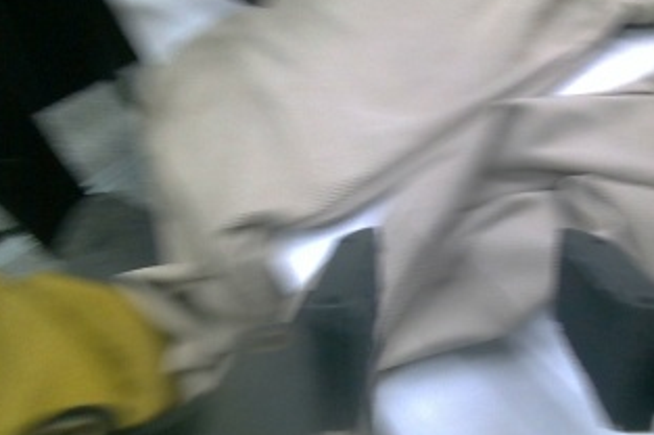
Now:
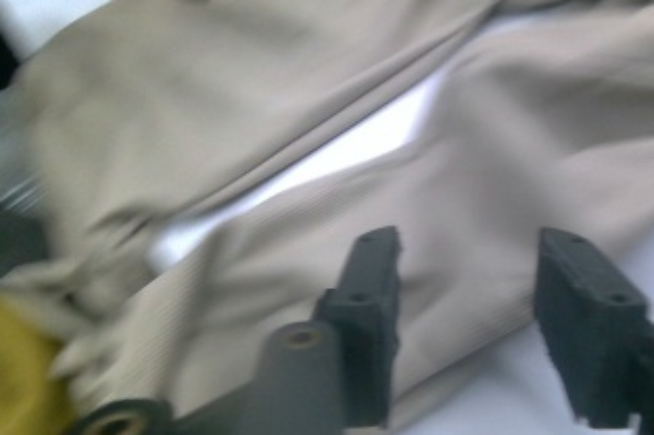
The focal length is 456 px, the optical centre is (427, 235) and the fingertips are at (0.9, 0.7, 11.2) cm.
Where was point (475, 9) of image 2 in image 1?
[598, 26]
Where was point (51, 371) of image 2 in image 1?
[163, 365]
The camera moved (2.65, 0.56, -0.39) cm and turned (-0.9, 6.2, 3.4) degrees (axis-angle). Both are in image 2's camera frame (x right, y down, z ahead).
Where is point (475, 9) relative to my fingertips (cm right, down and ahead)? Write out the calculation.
Same point in image 1: (598, 26)
Lens distortion: small
Without the rotation = (598, 26) rotated by (0.9, -6.2, -3.4) degrees = (532, 16)
Disparity in x = 532 - 475 = 57 px
Pixels from centre = 532 - 427 = 105 px
Depth = (focal length · move right - pixels from centre · move ahead) / disparity = (456 · 2.65 - 105 · (-0.39)) / 57 = (1208.4 - (-40.95)) / 57 = 1249.35 / 57 = 21.9 cm
Right of the camera = (x - centre x) · depth / focal length = (475 - 427) · 21.9 / 456 = 2.3 cm
Down from the camera = (y - centre y) · depth / focal length = (9 - 235) · 21.9 / 456 = -10.9 cm
Offset = (right, down, depth) - fingertips = (2.3, -10.9, 21.9) - (0.9, 0.7, 11.2) = (1.4, -11.6, 10.7) cm
Between the fingers? no
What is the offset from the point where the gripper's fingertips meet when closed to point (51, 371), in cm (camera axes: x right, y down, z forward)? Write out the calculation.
Same point in image 1: (163, 365)
Lens distortion: small
Without the rotation = (163, 365) rotated by (0.9, -6.2, -3.4) degrees = (103, 384)
Disparity in x = 103 - 51 = 52 px
Pixels from centre = 103 - 427 = -324 px
Depth = (focal length · move right - pixels from centre · move ahead) / disparity = (456 · 2.65 - (-324) · (-0.39)) / 52 = (1208.4 - 126.36) / 52 = 1082.04 / 52 = 20.8 cm
Right of the camera ≈ -17.4 cm
Down from the camera ≈ 6.3 cm
Offset = (right, down, depth) - fingertips = (-17.4, 6.3, 20.8) - (0.9, 0.7, 11.2) = (-18.3, 5.6, 9.6) cm
Between the fingers? no
